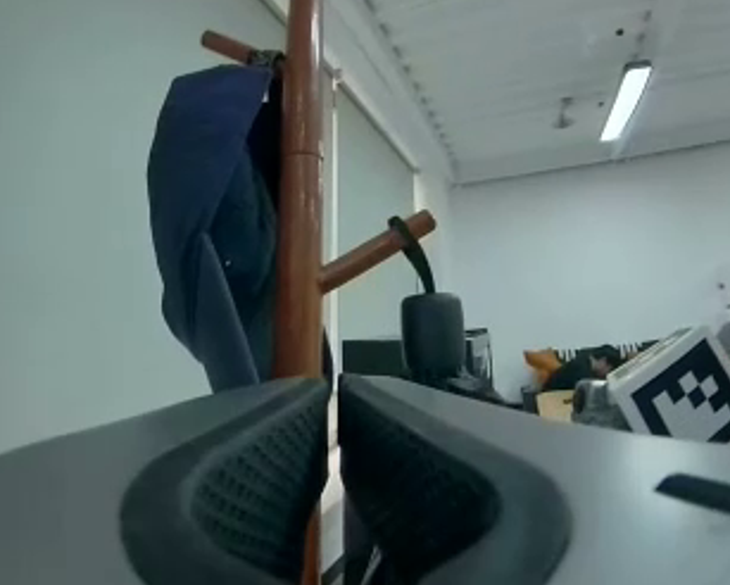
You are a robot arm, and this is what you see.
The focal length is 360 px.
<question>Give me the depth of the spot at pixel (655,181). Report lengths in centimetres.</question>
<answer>Roughly 359.6 cm from the viewpoint.</answer>
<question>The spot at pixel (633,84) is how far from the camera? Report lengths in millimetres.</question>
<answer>1993 mm.</answer>
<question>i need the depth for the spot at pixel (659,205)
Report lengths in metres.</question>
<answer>About 3.582 m from the camera.</answer>
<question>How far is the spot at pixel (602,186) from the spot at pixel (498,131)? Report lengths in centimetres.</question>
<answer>Approximately 155.2 cm.</answer>
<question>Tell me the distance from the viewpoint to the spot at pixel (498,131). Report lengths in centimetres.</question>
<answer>352.3 cm, roughly.</answer>
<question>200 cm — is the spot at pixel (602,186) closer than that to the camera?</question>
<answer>no</answer>
